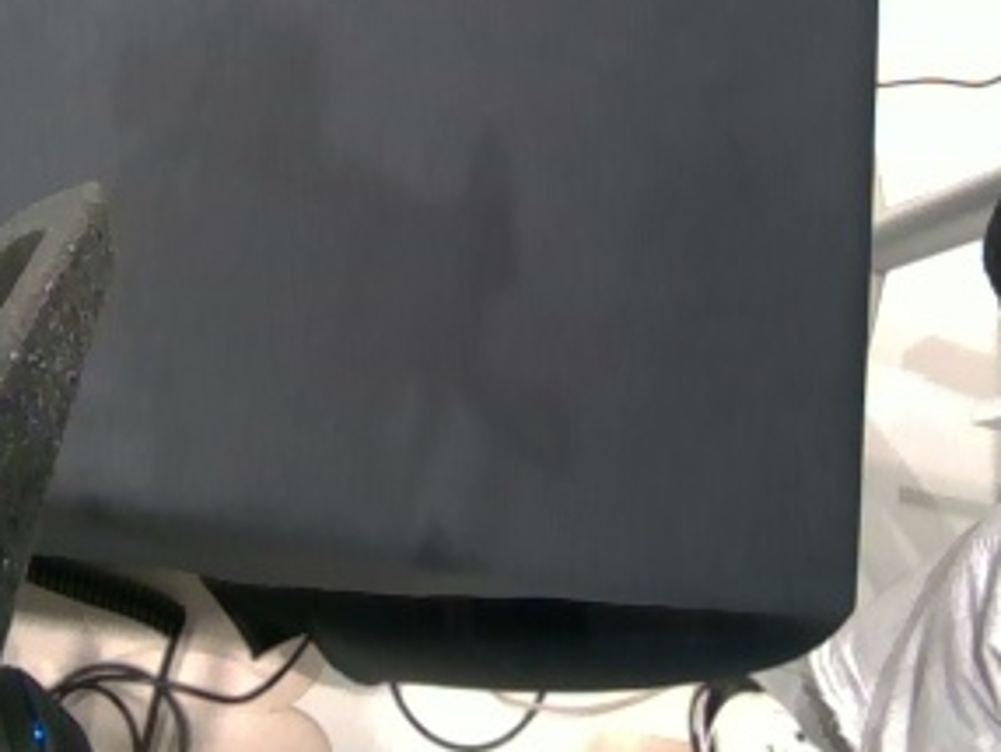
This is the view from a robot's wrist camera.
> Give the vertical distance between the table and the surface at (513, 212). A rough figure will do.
Around 0.00 m.
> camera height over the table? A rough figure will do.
Around 0.34 m.
